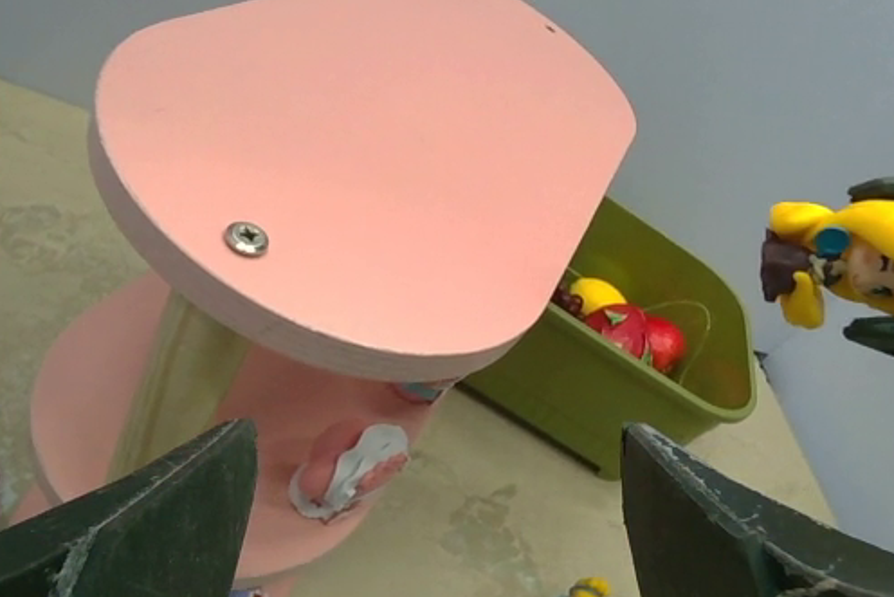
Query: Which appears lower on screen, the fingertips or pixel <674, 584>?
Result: In the shot, pixel <674, 584> appears lower than the fingertips.
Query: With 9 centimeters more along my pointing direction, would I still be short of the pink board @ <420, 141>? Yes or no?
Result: Yes
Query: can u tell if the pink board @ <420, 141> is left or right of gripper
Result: The answer is left.
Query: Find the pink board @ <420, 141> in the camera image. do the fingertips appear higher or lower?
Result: In the camera image, the fingertips appear lower than the pink board @ <420, 141>.
